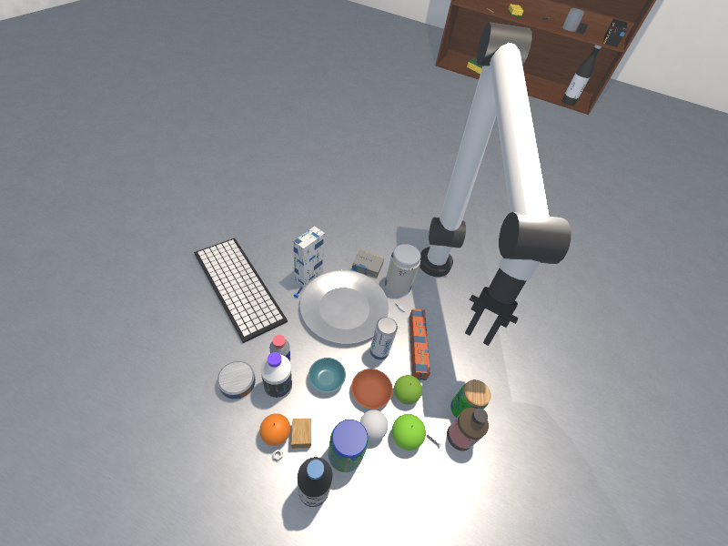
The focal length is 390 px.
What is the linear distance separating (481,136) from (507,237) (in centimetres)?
37.9

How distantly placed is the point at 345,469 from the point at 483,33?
1.00m

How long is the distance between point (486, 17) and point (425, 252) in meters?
1.73

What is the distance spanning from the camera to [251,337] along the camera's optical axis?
101.5cm

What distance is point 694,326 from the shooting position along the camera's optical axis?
1.23 m

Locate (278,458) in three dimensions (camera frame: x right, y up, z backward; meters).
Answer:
(-0.185, -0.403, -0.840)

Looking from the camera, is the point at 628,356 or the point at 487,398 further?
the point at 628,356

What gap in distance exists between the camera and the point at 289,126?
1.70 metres

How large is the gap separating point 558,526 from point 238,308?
91.3 centimetres

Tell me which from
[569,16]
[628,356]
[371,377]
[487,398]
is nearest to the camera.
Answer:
[487,398]

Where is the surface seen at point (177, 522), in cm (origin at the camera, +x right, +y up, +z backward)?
(-36.5, -48.9, -75.6)

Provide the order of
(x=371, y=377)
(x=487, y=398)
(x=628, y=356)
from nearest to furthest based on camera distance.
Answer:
(x=487, y=398) < (x=371, y=377) < (x=628, y=356)

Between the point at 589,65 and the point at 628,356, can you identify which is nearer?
the point at 628,356

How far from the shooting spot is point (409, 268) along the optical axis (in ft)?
3.53

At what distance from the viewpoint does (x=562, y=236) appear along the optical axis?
64.6 cm

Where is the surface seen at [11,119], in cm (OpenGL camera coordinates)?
(-137.6, 59.8, -150.5)

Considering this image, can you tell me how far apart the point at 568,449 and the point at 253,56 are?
226.3 cm

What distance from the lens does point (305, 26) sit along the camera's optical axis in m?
2.46

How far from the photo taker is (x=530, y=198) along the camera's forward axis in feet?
2.23

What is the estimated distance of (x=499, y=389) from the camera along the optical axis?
3.326 ft

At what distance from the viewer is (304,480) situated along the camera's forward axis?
2.302 ft

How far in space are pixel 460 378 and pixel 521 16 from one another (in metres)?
1.99
